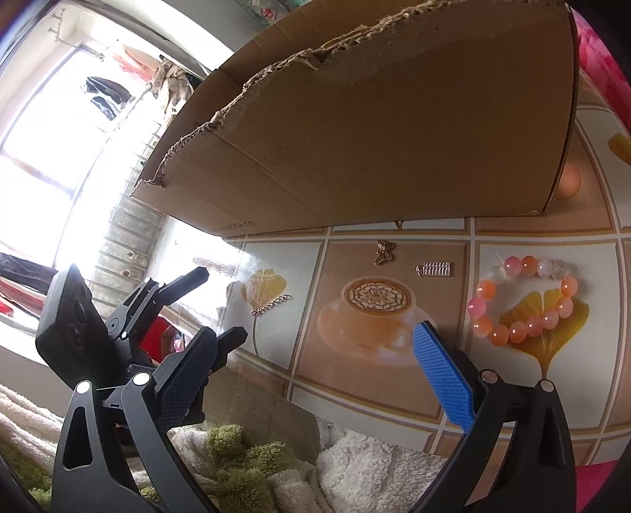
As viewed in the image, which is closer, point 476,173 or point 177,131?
point 476,173

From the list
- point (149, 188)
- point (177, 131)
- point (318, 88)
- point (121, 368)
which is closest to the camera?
point (318, 88)

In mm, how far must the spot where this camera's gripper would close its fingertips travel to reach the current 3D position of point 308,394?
48

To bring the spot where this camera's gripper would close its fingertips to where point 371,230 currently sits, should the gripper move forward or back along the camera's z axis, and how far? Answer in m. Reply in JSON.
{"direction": "forward", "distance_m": 0.022}

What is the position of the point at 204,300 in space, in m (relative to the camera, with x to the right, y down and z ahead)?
(-0.116, 0.043, 0.241)

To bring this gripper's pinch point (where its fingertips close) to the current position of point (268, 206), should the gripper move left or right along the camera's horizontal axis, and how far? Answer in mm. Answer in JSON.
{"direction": "left", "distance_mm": 30}

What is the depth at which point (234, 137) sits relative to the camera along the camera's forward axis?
0.091 meters

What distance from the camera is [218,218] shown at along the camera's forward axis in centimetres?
19.8

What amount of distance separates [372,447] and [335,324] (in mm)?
99

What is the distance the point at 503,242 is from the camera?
98mm

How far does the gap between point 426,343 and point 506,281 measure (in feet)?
0.173

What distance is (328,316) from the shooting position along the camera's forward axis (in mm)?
148

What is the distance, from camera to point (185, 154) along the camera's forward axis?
4.14 inches

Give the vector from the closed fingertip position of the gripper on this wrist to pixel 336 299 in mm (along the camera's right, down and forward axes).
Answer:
(14, -12, 20)

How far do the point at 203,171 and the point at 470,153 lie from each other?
13.4 cm

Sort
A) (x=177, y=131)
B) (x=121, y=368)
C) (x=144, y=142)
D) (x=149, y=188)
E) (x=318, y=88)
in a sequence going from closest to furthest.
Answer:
(x=318, y=88), (x=121, y=368), (x=149, y=188), (x=177, y=131), (x=144, y=142)

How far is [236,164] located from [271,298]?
10.5 cm

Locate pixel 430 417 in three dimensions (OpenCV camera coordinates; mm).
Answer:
(58, 78, 92)

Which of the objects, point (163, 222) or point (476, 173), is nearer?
point (476, 173)

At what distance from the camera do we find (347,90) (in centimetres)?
6.1

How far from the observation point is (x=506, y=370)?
0.078 meters

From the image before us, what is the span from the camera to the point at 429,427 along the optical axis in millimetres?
89

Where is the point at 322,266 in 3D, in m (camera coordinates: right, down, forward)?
(0.006, 0.004, 0.165)

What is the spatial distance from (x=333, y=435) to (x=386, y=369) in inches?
6.89

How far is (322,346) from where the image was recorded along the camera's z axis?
14.3 cm

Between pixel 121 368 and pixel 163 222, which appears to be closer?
pixel 121 368
